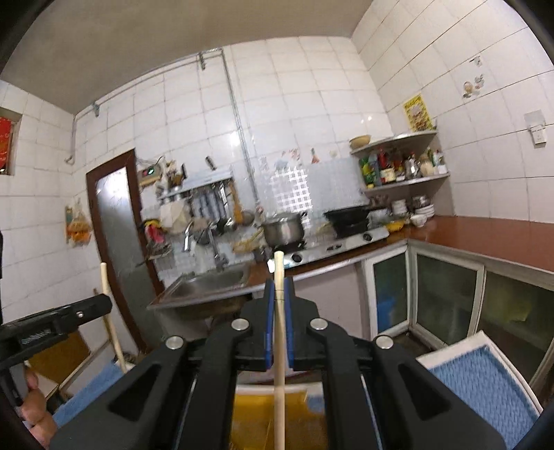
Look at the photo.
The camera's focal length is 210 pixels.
Of the pair point (410, 267) and point (255, 158), the one farther out is point (255, 158).
The 3D distance between point (258, 130) and point (410, 267) comes to 4.7 feet.
From the lens, point (374, 71) is about 4.8 feet away.
Going straight from point (107, 161) to point (110, 136) covers 0.8 feet.
